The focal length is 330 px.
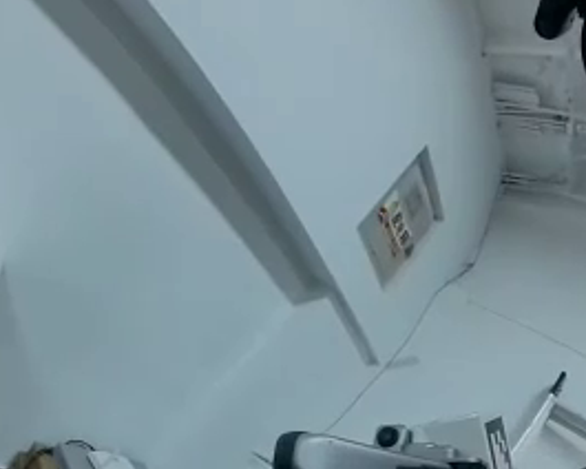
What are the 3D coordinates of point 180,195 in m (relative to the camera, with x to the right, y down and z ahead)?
(-0.332, -0.126, 0.993)

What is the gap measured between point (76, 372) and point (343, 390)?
133.6 cm

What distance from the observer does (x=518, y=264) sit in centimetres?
195.9

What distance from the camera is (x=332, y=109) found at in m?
1.149

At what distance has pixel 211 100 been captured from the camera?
922 mm

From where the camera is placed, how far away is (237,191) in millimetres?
1114

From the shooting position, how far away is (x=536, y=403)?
1340 mm

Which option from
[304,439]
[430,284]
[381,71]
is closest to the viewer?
[304,439]

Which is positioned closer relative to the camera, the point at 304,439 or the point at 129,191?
the point at 304,439

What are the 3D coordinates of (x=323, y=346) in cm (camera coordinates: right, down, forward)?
(15.5, 50.8, 150.4)

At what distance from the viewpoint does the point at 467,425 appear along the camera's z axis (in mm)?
187

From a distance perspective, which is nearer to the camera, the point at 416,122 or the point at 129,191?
the point at 129,191

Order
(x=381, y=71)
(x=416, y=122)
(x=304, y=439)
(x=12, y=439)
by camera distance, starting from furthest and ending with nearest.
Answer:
(x=416, y=122)
(x=381, y=71)
(x=12, y=439)
(x=304, y=439)

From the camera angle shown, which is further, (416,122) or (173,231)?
(416,122)

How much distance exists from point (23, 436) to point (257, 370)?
936 mm

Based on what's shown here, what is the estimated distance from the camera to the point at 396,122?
1.384 meters

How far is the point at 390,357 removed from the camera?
1760mm

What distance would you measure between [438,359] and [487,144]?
1.293 meters

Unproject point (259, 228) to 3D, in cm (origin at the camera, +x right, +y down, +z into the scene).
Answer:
(-11.5, -2.1, 119.5)

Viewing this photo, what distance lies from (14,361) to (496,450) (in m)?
1.104

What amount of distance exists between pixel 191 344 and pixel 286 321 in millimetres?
418

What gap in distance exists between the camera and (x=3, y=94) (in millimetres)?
647

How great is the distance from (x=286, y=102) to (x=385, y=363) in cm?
139.7
